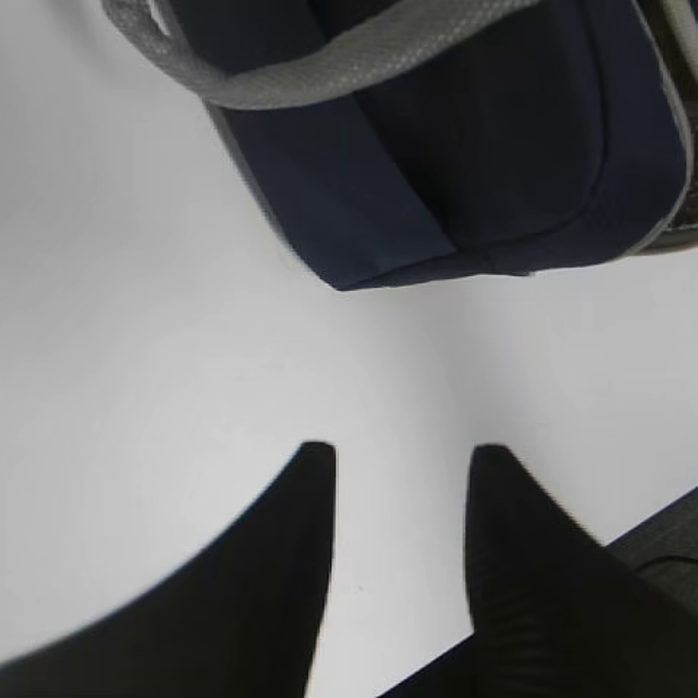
Reaching the lunch bag at pixel (419, 141) means the fingers travel 0 cm to the right, 5 cm up and 11 cm forward.
Reaching the pale grey strap means the fingers travel 0 cm to the right, 8 cm up and 7 cm forward.
